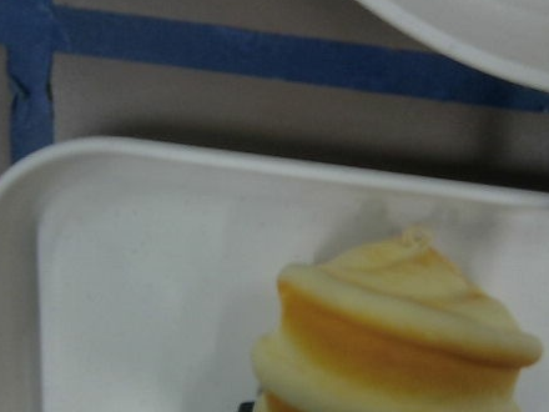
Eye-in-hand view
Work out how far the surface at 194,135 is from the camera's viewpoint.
Approximately 0.136 m
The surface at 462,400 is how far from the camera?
Approximately 0.115 m
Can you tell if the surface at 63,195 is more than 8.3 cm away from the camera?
Yes
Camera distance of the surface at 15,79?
Approximately 0.136 m
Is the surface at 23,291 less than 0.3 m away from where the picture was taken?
Yes
